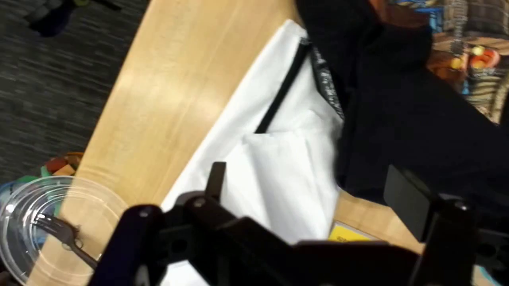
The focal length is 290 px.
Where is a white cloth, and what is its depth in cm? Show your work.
Pixel: (282, 171)
Edge pixels: (222, 112), (336, 186)
Size in the image = sqrt((336 - 222)^2 + (186 - 112)^2) = 136 px
Real size: about 17.2 cm
Distance from the camera = focal length * real size / size in the image = 290 * 17.2 / 136 = 36.7 cm
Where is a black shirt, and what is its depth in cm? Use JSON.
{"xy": [401, 103], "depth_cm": 32.2}
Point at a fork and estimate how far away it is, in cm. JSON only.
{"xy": [63, 234], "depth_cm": 38.3}
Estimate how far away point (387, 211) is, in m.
0.395
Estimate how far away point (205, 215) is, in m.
0.106
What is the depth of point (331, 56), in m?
0.325
